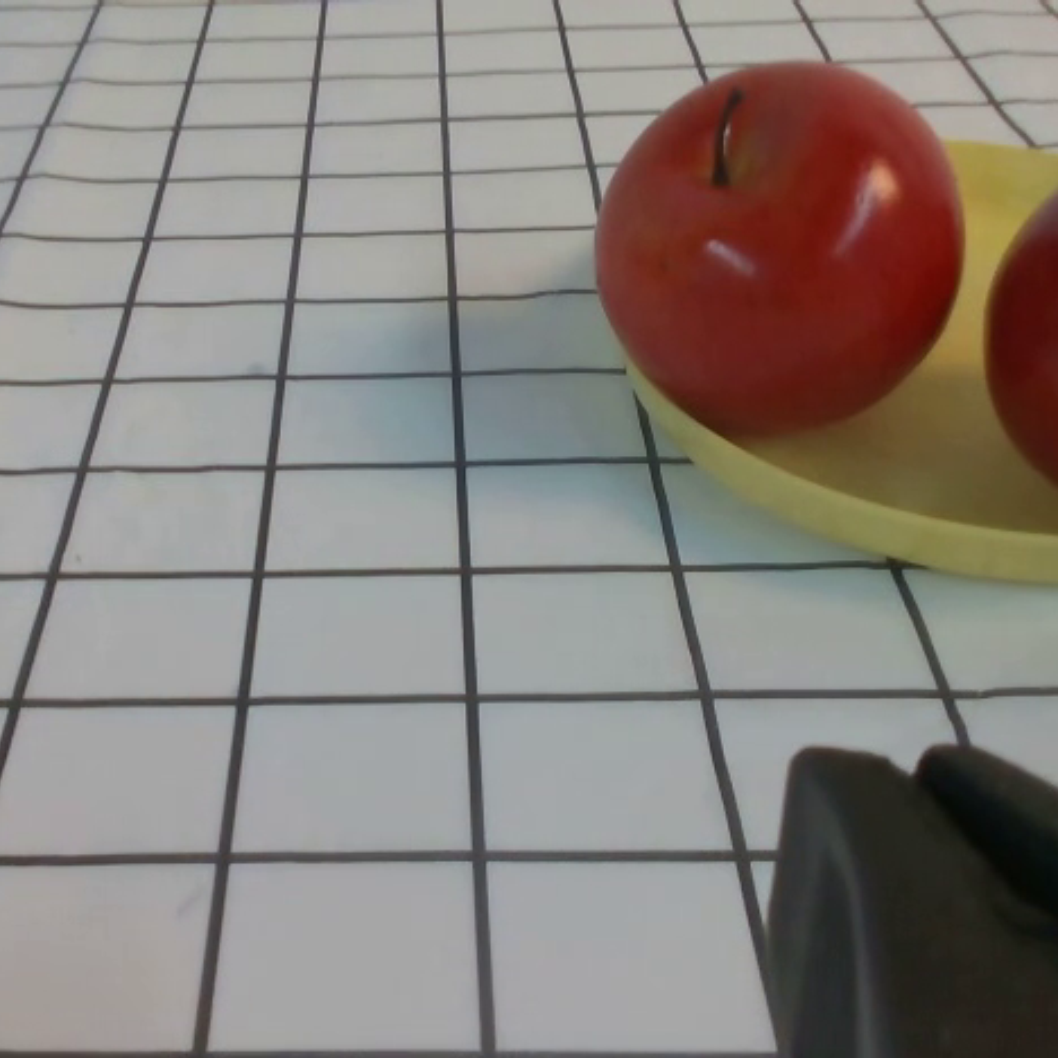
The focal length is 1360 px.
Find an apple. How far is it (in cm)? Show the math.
Pixel: (778, 224)
Edge pixels: (656, 119), (908, 371)
Size in the image = sqrt((908 - 656)^2 + (371 - 119)^2) = 356 px
Actual size: about 8.1 cm
Depth = focal length * actual size / size in the image = 1360 * 8.1 / 356 = 30.9 cm
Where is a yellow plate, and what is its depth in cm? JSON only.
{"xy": [921, 480], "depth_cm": 32.4}
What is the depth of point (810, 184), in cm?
28.9
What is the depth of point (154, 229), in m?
0.446
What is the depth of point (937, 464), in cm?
32.8
